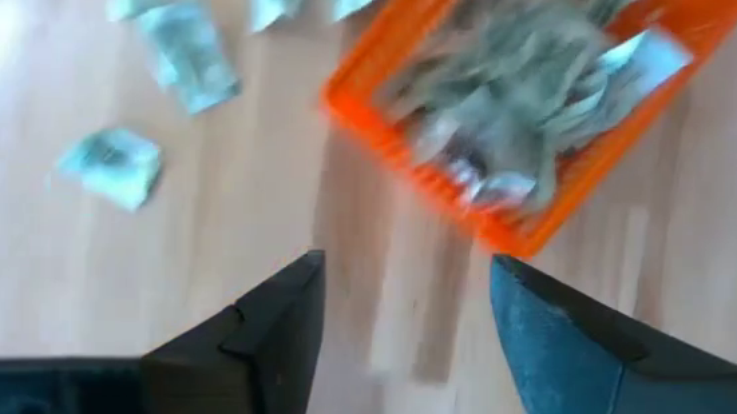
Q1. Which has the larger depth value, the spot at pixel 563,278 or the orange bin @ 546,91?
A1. The spot at pixel 563,278

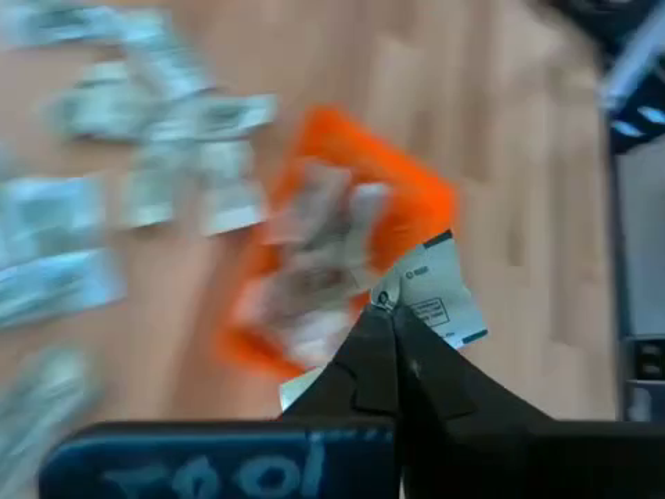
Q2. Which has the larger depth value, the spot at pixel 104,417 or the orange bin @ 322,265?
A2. The orange bin @ 322,265

